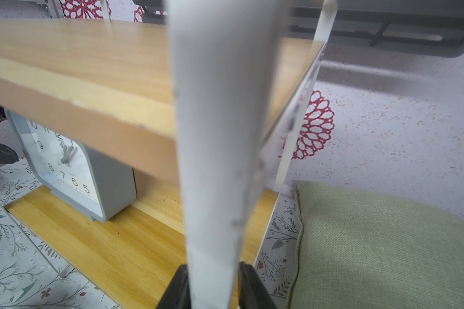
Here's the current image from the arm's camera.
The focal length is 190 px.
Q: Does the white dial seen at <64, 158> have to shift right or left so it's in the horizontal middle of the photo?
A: right
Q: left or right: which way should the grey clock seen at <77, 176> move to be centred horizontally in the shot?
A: right
